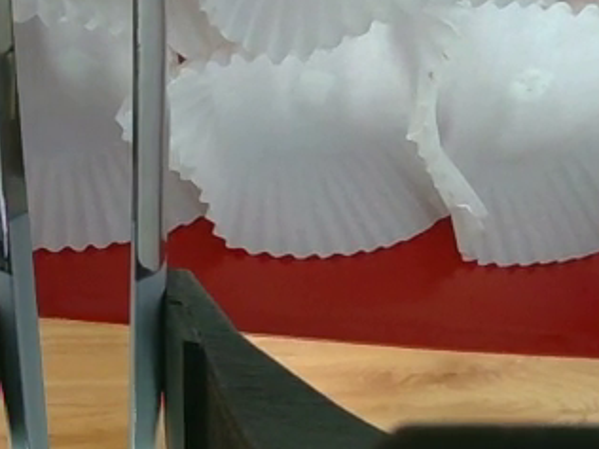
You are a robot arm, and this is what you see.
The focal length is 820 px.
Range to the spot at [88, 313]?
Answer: 17.8 centimeters
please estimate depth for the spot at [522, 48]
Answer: 20.6 centimeters
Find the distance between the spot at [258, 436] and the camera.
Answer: 7.4 centimeters
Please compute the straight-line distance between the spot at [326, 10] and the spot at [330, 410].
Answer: 10.1 centimeters
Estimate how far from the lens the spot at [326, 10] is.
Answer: 16.6 centimeters
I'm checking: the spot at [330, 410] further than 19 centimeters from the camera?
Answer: No
